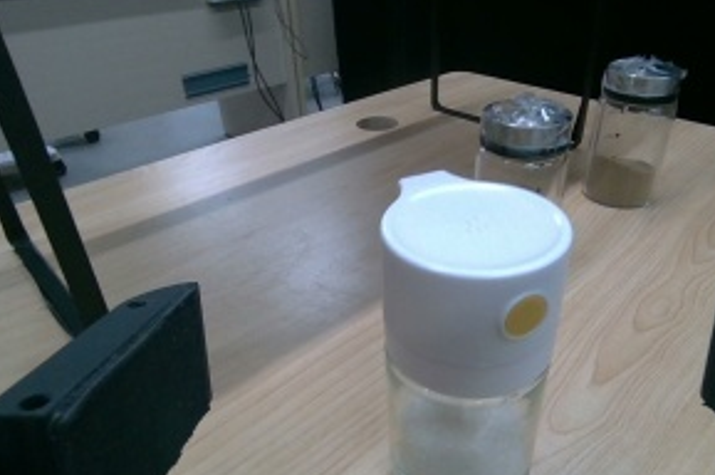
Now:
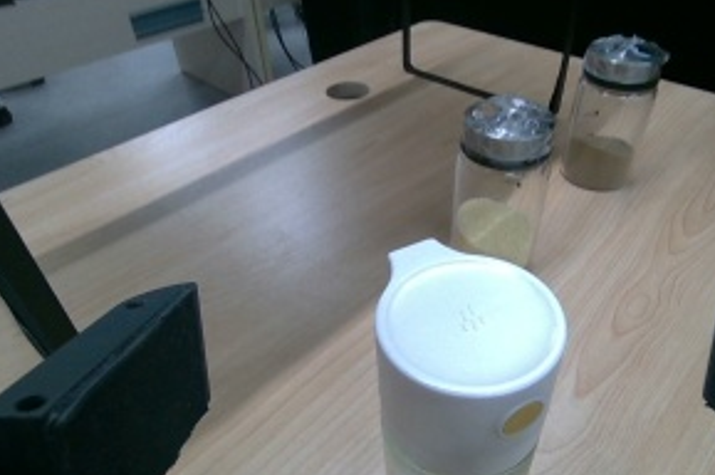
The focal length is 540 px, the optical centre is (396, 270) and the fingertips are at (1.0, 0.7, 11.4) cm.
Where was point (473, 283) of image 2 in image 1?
[480, 201]
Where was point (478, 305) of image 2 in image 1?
[484, 216]
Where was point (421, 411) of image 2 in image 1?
[420, 299]
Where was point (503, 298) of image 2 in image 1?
[508, 211]
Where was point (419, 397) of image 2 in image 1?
[417, 281]
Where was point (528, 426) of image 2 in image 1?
[534, 330]
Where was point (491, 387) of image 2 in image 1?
[490, 271]
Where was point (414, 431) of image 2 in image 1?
[414, 334]
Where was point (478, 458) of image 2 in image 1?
[477, 363]
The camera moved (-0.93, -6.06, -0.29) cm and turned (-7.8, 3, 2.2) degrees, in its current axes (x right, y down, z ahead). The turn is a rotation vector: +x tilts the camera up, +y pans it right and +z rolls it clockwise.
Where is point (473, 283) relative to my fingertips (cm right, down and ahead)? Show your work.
In image 1: (480, 201)
Lens distortion: small
Corrected for the turn = (480, 201) rotated by (7.8, -3, -2.2) degrees = (449, 122)
Parallax in y = 122 - 283 = -161 px
Pixels from centre = 122 - 270 = -148 px
Depth = (focal length * move down - pixels from centre * move ahead) / parallax = (540 * (-6.06) - (-148) * (-0.29)) / (-161) = (-3272.4 - 42.92) / (-161) = -3315.32 / (-161) = 20.6 cm
Right of the camera = (x - centre x) * depth / focal length = (473 - 396) * 20.6 / 540 = 2.9 cm
Down from the camera = (y - centre y) * depth / focal length = (283 - 270) * 20.6 / 540 = 0.5 cm
From the fingertips = (right, down, depth) - fingertips = (2.9, 0.5, 20.6) - (1.0, 0.7, 11.4) = (1.9, -0.2, 9.2) cm
Between the fingers? no
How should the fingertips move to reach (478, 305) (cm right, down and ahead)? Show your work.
In image 1: (484, 216)
Lens distortion: small
Corrected for the turn = (484, 216) rotated by (7.8, -3, -2.2) degrees = (453, 138)
Parallax in y = 138 - 305 = -167 px
Pixels from centre = 138 - 270 = -132 px
Depth = (focal length * move down - pixels from centre * move ahead) / parallax = (540 * (-6.06) - (-132) * (-0.29)) / (-167) = (-3272.4 - 38.28) / (-167) = -3310.68 / (-167) = 19.8 cm
Right of the camera = (x - centre x) * depth / focal length = (478 - 396) * 19.8 / 540 = 3.0 cm
Down from the camera = (y - centre y) * depth / focal length = (305 - 270) * 19.8 / 540 = 1.3 cm
From the fingertips = (right, down, depth) - fingertips = (3.0, 1.3, 19.8) - (1.0, 0.7, 11.4) = (2.0, 0.6, 8.4) cm
Between the fingers? no
